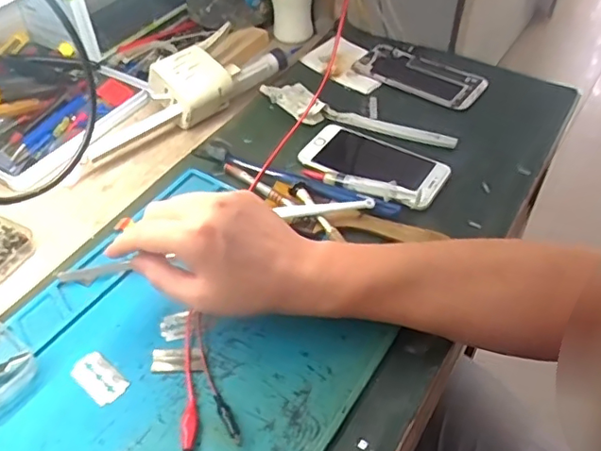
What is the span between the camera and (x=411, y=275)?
1.256 ft

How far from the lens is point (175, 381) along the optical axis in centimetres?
39.2

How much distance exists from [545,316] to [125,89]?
483mm

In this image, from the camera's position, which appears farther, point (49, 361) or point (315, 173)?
point (315, 173)

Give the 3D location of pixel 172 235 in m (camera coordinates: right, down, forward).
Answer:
(-0.081, 0.006, 0.361)

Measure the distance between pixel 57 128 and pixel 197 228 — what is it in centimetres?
31.7

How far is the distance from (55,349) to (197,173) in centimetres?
20.1

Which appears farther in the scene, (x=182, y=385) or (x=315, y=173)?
(x=315, y=173)

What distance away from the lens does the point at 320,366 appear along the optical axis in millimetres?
398

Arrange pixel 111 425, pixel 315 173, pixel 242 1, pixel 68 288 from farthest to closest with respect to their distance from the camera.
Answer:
pixel 242 1 → pixel 315 173 → pixel 68 288 → pixel 111 425

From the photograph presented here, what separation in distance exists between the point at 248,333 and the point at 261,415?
0.065 metres

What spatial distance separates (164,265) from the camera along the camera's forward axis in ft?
1.274

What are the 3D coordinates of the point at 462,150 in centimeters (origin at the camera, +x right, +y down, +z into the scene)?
(15.7, -7.3, 54.9)

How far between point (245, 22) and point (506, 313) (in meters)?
0.502

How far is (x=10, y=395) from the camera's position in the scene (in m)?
0.382

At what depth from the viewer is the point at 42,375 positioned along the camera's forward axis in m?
0.394

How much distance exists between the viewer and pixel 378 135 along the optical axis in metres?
0.575

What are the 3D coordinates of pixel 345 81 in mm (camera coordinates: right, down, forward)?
(51, -164, 646)

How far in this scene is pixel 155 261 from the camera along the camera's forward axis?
15.35 inches

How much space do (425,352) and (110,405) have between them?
0.720ft

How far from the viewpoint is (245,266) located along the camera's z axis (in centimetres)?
36.3

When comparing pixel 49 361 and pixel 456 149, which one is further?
pixel 456 149

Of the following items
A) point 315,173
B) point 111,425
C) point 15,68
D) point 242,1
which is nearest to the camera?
point 111,425
